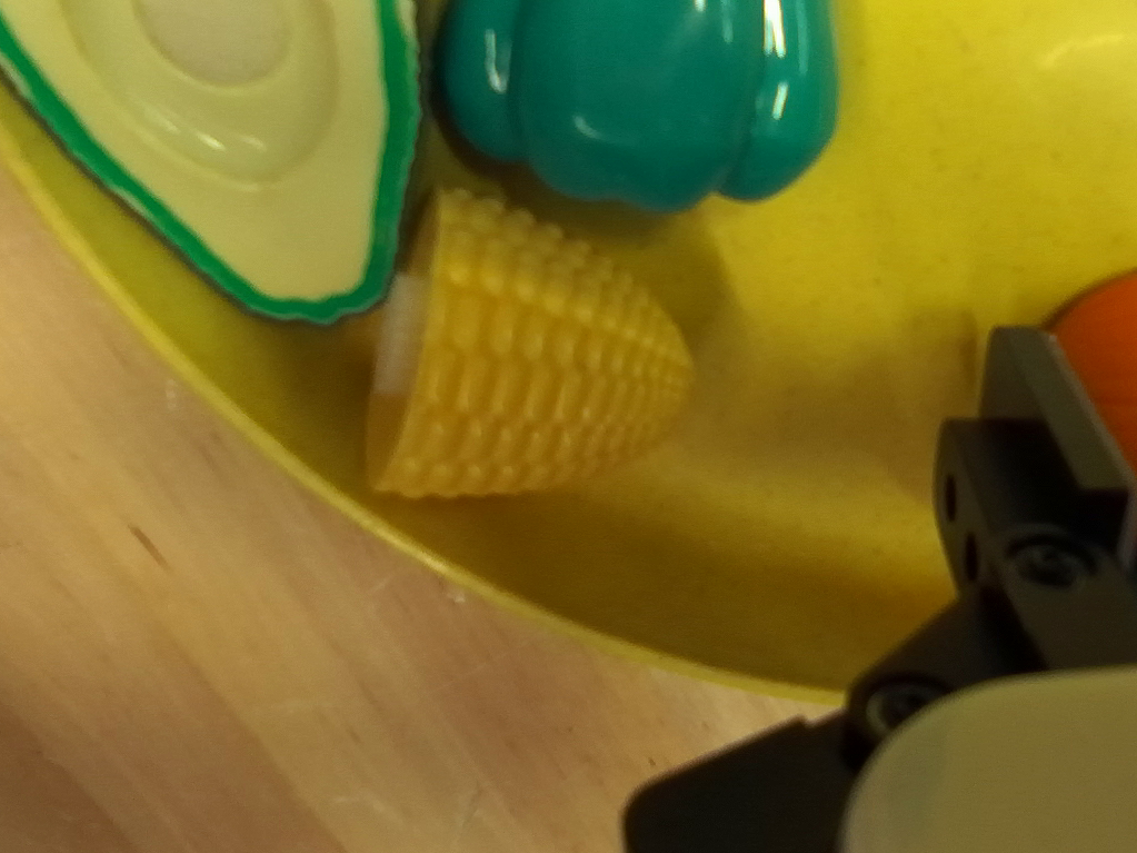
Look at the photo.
Input: To pick up the corn located at <529, 365>, how wide is it across?
a: 4 centimetres
b: 8 centimetres
c: 14 centimetres
Output: a
Input: Estimate how far the corn located at <529, 365> lies from the pepper located at <651, 17> in the physical scene.
a: 12 centimetres
b: 4 centimetres
c: 8 centimetres
d: 6 centimetres
Output: b
Input: how far away is the avocado located at <60, 52> from the camera in this shot
a: 13 centimetres
b: 7 centimetres
Output: a
